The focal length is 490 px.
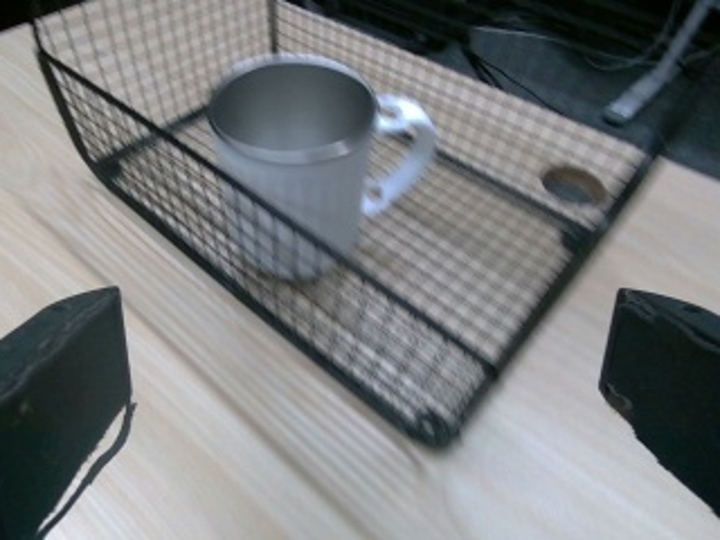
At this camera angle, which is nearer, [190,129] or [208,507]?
[208,507]

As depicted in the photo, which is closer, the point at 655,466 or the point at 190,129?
the point at 655,466

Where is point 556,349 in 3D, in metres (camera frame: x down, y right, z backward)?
(0.047, 0.116, -0.298)

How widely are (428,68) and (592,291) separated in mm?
278

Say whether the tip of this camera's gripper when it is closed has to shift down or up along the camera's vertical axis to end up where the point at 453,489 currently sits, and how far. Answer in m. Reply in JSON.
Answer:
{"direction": "down", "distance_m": 0.101}

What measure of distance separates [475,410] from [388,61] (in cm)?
36.7

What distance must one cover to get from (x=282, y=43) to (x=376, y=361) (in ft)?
1.227

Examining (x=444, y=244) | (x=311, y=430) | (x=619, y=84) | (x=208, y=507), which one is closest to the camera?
(x=208, y=507)

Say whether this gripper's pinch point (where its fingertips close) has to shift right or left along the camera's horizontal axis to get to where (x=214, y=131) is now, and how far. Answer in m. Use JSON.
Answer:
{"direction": "left", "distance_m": 0.070}

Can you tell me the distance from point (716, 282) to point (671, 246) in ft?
0.116

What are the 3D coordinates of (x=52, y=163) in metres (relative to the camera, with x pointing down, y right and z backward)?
(-0.084, -0.242, -0.365)

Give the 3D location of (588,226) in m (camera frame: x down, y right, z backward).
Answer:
(-0.032, 0.163, -0.364)

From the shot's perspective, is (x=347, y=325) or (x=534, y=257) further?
(x=534, y=257)

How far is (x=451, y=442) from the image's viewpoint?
0.256m

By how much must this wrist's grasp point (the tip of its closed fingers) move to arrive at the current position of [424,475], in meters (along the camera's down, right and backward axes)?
(0.096, 0.032, -0.133)

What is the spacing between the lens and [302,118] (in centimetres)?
28.5

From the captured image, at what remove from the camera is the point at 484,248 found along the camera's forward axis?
34.4 cm

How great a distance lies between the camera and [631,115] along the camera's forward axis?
4.863 feet

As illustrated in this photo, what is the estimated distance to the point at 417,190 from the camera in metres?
0.375

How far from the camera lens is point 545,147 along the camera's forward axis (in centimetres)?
42.3

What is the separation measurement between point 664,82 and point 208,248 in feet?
5.684

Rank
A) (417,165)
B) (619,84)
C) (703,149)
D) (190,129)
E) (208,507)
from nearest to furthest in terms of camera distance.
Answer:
(208,507)
(417,165)
(190,129)
(703,149)
(619,84)

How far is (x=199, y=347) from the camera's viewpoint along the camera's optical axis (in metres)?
0.278

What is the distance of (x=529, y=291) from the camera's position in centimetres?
32.4

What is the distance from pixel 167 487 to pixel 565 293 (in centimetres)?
25.9

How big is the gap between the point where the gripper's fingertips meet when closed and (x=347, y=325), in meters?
0.182

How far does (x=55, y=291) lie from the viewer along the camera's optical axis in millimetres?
293
